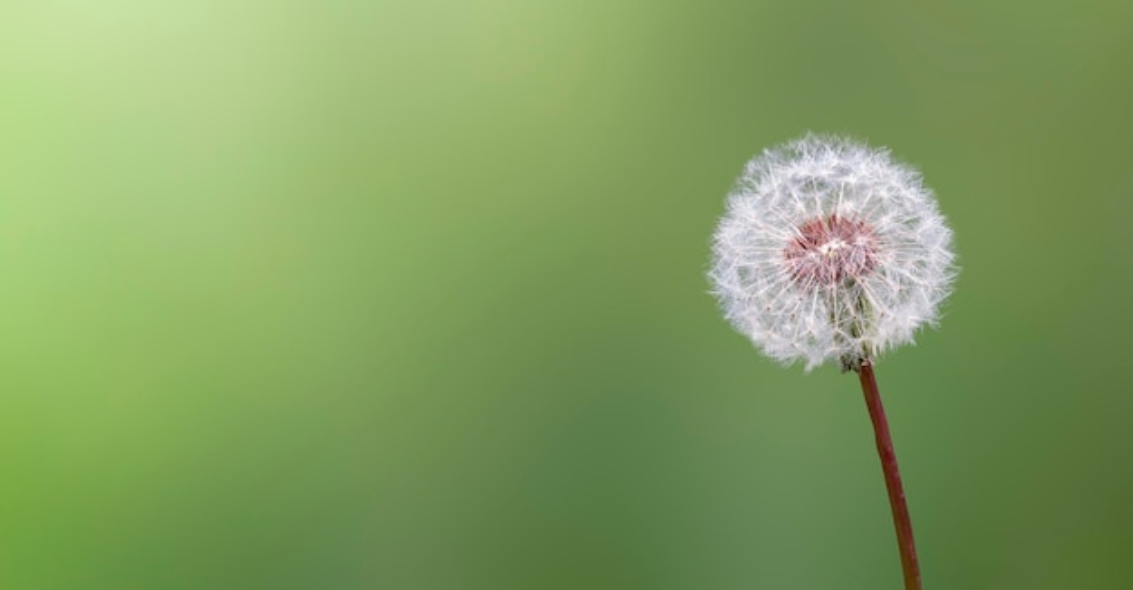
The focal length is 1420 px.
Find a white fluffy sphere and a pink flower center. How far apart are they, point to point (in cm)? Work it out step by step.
White fluffy sphere: at (829, 252), depth ≈ 23.9 cm
Pink flower center: at (831, 252), depth ≈ 23.9 cm
Gap across the image ≈ 0.0 cm
Depth gap = 23.9 − 23.9 = 0.0 cm
Distance = √(gap across the image² + depth gap²) = √(0.0² + 0.0²) = 0.0 cm
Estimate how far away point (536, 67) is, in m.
0.316
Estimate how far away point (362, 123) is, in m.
0.319
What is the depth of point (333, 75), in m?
0.317
